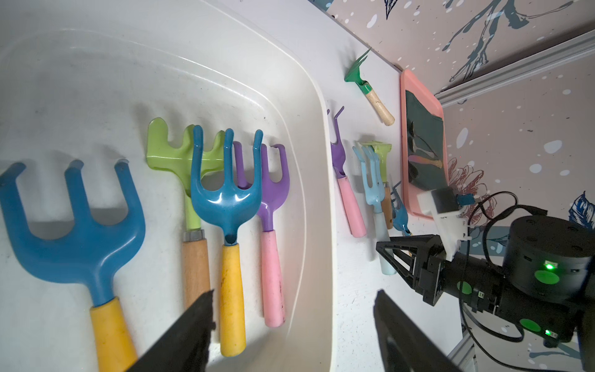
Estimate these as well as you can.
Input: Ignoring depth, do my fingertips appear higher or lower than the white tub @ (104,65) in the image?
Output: lower
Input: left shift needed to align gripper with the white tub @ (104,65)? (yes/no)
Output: yes
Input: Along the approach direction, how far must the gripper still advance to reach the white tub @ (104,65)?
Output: 15.0 centimeters
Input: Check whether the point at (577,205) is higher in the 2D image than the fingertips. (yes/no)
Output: yes
